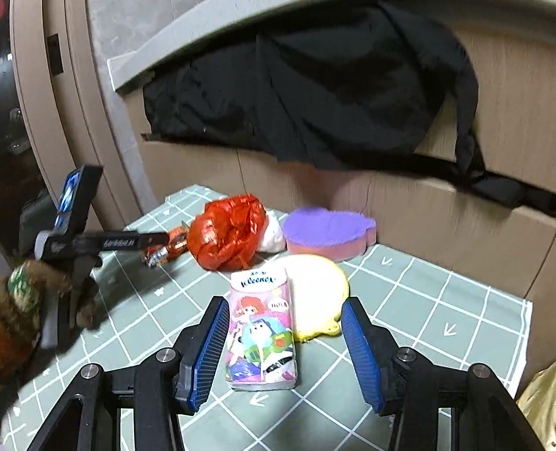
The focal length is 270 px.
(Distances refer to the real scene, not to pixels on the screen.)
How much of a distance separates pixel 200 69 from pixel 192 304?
0.340m

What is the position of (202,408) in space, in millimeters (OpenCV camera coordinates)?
(-63, 149, 177)

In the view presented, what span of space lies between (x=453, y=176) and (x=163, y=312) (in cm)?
33.7

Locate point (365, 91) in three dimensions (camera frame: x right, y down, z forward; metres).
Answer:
(0.082, -0.127, 0.223)

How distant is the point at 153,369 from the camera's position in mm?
66

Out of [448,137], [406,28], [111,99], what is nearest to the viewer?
[406,28]

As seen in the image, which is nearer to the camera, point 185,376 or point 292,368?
point 185,376

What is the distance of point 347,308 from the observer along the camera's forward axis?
0.110 m

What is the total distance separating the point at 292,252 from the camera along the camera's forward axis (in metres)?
0.316

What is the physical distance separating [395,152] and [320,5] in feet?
0.554

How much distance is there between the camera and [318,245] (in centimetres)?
29.0

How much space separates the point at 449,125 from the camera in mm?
189

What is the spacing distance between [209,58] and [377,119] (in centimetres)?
26.7

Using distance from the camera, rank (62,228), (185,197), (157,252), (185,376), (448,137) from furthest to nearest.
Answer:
(185,197) > (157,252) > (62,228) > (448,137) > (185,376)

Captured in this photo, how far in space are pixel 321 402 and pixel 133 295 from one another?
0.862 feet

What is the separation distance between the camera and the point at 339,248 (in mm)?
287

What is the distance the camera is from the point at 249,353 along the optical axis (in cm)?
18.9

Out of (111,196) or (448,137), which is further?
(111,196)

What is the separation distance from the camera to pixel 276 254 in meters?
0.333

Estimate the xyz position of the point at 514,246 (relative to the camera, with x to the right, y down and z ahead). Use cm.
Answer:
(23.0, 1.9, 18.7)

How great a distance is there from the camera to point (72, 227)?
227 millimetres

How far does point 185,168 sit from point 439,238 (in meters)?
0.519

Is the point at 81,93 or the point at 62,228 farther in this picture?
the point at 81,93
